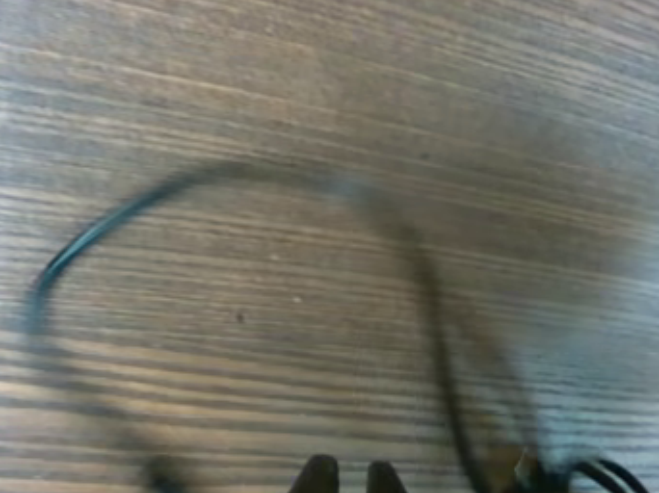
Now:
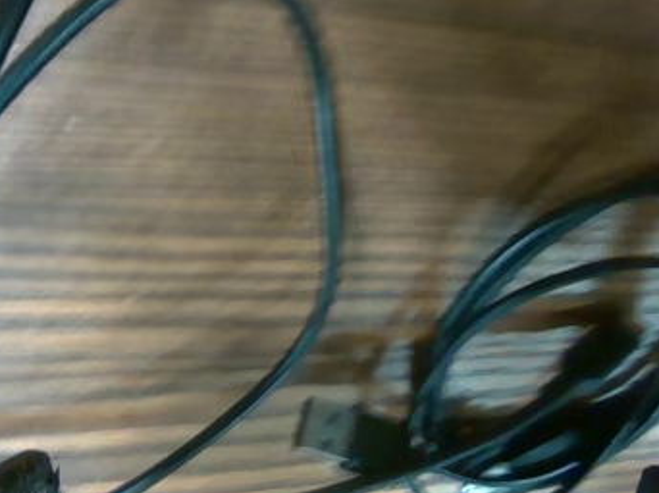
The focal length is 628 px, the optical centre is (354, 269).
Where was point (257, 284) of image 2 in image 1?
[383, 414]
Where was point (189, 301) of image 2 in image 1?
[339, 422]
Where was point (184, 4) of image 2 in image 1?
[375, 242]
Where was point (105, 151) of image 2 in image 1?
[312, 322]
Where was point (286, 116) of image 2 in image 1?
[420, 308]
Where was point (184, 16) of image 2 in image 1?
[374, 249]
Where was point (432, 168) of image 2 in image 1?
[502, 345]
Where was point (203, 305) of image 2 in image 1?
[347, 426]
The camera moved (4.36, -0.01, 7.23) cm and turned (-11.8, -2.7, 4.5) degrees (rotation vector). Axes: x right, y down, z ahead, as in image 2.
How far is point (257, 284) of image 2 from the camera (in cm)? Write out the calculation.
Same point in image 1: (383, 414)
Lens distortion: small
Corrected for the turn = (383, 414) rotated by (11.8, 2.7, -4.5) degrees = (418, 279)
Parallax in x = 418 - 257 = 161 px
Pixels from centre = 418 - 354 = 64 px
Depth = (focal length · move right - pixels from centre · move ahead) / parallax = (628 · 4.36 - 64 · 7.23) / 161 = (2738.08 - 462.72) / 161 = 2275.36 / 161 = 14.1 cm
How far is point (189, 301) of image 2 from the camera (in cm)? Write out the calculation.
Same point in image 1: (339, 422)
Lens distortion: small
Corrected for the turn = (339, 422) rotated by (11.8, 2.7, -4.5) degrees = (375, 289)
Parallax in x = 375 - 189 = 186 px
Pixels from centre = 375 - 354 = 21 px
Depth = (focal length · move right - pixels from centre · move ahead) / parallax = (628 · 4.36 - 21 · 7.23) / 186 = (2738.08 - 151.83) / 186 = 2586.25 / 186 = 13.9 cm
